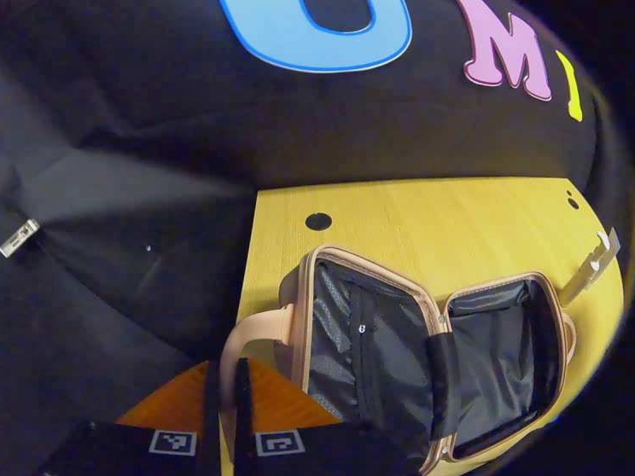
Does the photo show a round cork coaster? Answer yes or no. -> no
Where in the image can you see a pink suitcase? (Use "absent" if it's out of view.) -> (434, 351)
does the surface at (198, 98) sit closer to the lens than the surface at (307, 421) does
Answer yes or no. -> no
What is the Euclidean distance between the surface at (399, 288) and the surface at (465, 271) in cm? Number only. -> 24.2
